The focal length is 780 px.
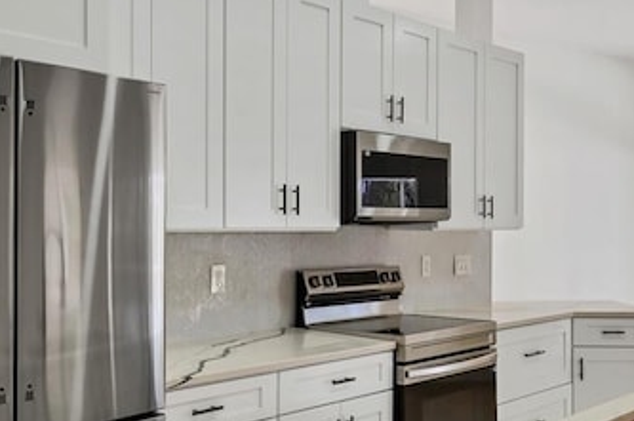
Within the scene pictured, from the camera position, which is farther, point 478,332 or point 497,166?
point 497,166

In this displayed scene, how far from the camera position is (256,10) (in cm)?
295

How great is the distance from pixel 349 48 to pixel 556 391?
206 cm

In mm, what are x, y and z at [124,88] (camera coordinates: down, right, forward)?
(-315, -498, 2011)

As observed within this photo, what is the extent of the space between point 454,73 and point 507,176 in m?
0.71

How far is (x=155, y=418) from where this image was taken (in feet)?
6.80

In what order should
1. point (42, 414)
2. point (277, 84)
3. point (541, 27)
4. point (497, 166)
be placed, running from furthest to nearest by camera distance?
1. point (541, 27)
2. point (497, 166)
3. point (277, 84)
4. point (42, 414)

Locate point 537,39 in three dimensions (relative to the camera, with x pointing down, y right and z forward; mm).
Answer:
(-1586, 2044, 7217)

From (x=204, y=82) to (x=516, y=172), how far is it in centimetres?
217

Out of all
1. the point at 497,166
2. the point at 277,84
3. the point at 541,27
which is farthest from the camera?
the point at 541,27

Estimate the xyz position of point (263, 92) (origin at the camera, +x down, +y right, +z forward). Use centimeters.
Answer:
(-45, -20, 297)

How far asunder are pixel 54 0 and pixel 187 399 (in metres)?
1.19

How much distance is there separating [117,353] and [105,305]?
5.0 inches

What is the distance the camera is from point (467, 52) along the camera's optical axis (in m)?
3.98

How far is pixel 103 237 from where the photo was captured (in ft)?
6.39

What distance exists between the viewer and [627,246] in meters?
7.86

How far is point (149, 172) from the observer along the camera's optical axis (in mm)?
2060

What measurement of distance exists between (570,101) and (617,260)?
167 cm

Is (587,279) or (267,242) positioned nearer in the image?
(267,242)

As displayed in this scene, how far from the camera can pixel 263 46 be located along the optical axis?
2.97m

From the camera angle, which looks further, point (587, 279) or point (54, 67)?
point (587, 279)

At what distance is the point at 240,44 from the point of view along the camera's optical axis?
2.89m

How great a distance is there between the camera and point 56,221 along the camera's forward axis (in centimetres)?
185
